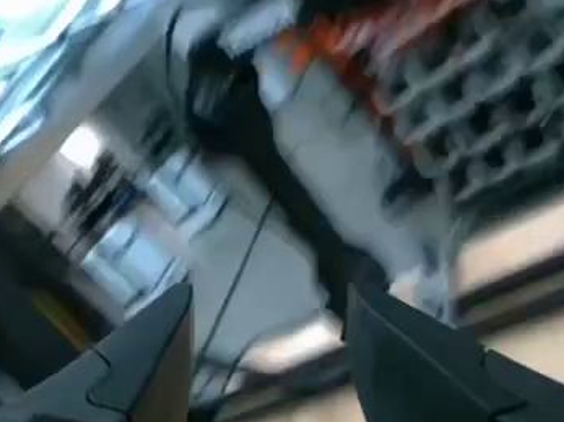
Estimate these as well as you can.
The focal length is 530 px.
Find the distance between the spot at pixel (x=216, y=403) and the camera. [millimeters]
879
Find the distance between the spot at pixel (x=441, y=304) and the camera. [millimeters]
686
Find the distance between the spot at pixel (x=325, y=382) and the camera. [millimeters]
726
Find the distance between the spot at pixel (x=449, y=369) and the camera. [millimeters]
71
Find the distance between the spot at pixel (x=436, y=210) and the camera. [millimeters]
2660
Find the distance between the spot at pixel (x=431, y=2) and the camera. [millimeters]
2069
